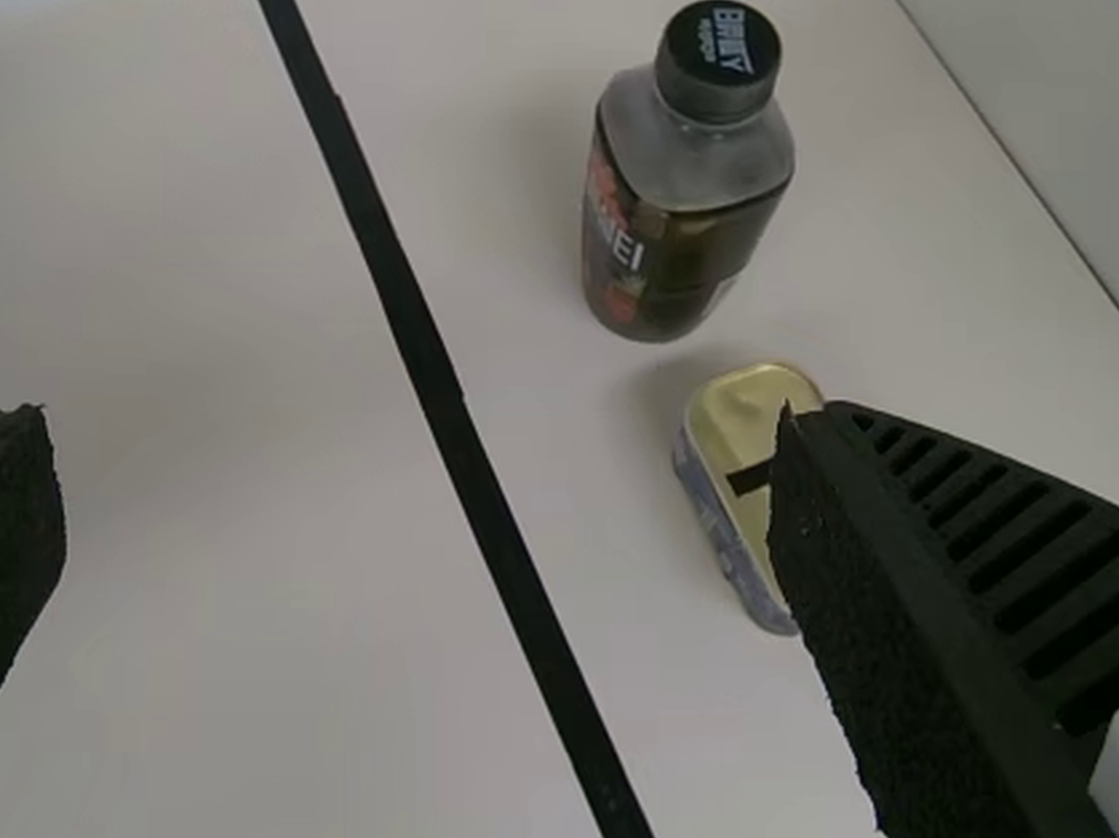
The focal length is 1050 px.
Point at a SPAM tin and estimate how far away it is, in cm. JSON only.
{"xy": [730, 433], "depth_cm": 41.1}
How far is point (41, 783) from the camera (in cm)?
39.6
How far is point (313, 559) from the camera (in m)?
0.43
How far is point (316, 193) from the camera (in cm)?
50.9
